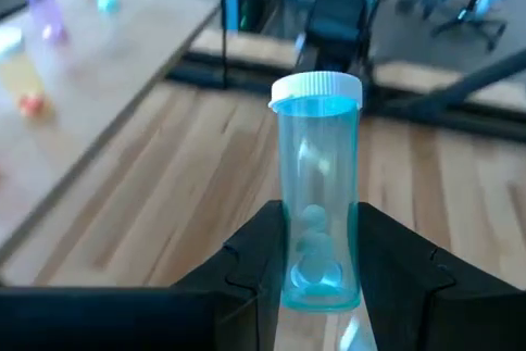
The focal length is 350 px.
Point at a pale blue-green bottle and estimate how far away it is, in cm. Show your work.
Pixel: (315, 104)
Edge pixels: (315, 72), (315, 311)
Size in the image = 311 - 72 = 239 px
Physical size ~ 6.6 cm
Distance = focal length * physical size / size in the image = 350 * 6.6 / 239 = 9.7 cm
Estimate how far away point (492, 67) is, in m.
0.473
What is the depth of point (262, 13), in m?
2.219
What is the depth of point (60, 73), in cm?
32.1
